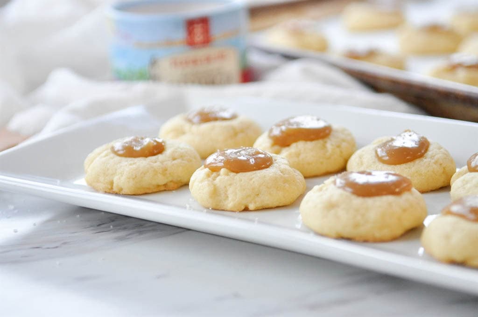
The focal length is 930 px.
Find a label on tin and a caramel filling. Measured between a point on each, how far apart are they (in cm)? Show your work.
Label on tin: pixel (199, 66), depth ~ 58.2 cm
Caramel filling: pixel (372, 183), depth ~ 38.6 cm
Difference across the image ~ 10.5 cm
Depth difference = 58.2 - 38.6 = 19.6 cm
Straight-line distance = sqrt(difference across the image**2 + depth difference**2) = sqrt(10.5**2 + 19.6**2) = 22.2 cm
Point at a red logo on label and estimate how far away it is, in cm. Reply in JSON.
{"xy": [198, 31], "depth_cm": 57.3}
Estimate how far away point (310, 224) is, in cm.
38.7
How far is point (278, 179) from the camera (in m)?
0.415
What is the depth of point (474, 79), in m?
0.574
